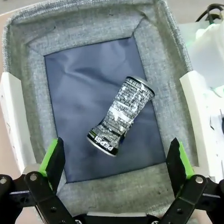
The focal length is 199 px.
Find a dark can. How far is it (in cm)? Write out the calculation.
Location: (121, 115)
Edge pixels: (99, 148), (144, 81)
Size in the image = sqrt((144 - 99)^2 + (148 - 81)^2) = 81 px
Physical size: about 10.7 cm
Distance from the camera = focal length * physical size / size in the image = 199 * 10.7 / 81 = 26.3 cm
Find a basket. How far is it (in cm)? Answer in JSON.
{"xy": [91, 7], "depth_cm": 26.2}
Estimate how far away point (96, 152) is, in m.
0.294
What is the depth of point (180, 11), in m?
1.234
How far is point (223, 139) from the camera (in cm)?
44.2
